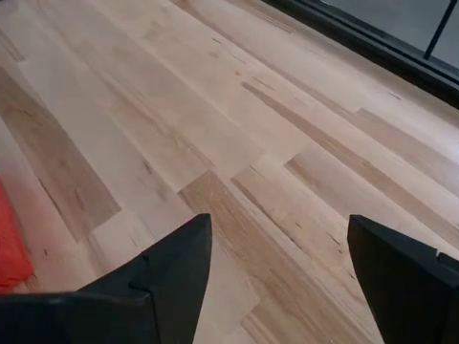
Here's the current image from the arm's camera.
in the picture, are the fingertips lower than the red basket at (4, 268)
No.
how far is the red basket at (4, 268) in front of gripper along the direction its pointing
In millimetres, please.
About 72 mm.
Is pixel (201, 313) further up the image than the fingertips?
No.
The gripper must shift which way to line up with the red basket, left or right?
Left.
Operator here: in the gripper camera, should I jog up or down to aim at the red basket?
Down.
